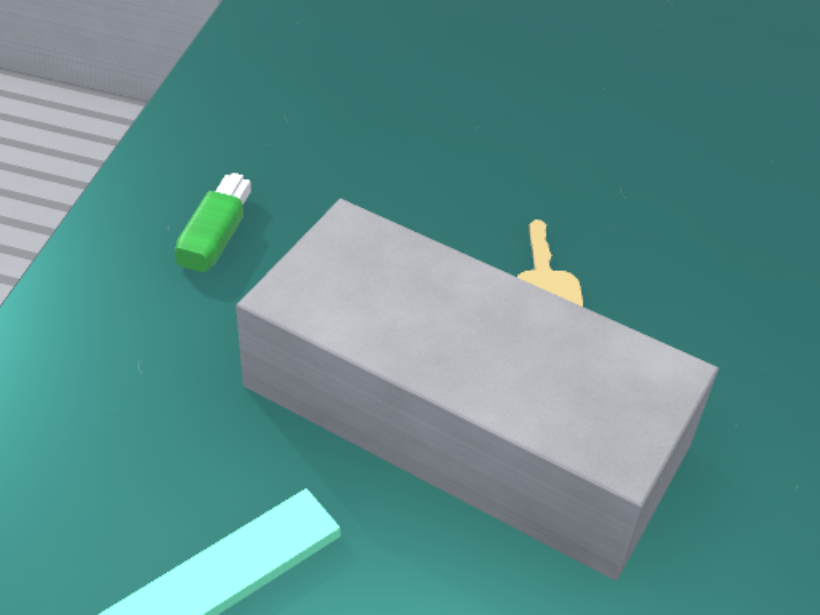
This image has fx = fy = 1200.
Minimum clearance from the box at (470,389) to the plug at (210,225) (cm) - 4.8 cm
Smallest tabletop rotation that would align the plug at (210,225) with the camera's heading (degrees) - 14°
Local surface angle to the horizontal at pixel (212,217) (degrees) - 1°
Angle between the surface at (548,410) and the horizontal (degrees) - 0°
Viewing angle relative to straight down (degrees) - 43°
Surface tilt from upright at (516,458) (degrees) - 0°
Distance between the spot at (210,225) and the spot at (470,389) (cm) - 15.8 cm
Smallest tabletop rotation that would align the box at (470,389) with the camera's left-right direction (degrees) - 31°
